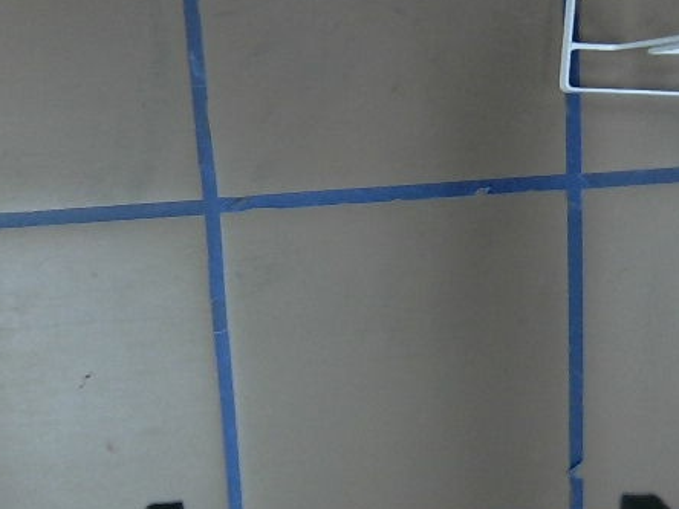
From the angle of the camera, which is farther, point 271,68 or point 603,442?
point 603,442

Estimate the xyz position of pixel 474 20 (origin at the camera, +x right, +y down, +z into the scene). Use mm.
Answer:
(85, -148, 449)

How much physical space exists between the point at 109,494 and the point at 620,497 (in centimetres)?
35.7

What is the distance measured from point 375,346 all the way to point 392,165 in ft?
0.40

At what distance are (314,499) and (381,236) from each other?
0.19 metres

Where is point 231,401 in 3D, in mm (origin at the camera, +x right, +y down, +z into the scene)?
(-74, 100, 487)

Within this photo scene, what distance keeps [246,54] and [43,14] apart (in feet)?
0.43

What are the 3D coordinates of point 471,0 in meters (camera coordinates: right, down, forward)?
(0.083, -0.160, 0.447)

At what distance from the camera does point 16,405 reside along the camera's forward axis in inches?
19.23

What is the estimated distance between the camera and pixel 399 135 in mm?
460

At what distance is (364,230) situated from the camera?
46.9 cm

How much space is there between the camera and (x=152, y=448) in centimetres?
49.2

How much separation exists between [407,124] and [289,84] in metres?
0.08

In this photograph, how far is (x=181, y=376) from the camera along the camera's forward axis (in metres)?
0.48

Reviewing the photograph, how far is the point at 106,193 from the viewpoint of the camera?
0.47 meters

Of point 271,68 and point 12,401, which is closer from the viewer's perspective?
point 271,68

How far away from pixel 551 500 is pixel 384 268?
20.2 centimetres

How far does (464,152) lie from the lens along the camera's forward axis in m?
0.46

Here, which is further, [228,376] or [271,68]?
[228,376]

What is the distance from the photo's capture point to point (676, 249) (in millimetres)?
469

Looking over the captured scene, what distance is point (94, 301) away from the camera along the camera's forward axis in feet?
1.57
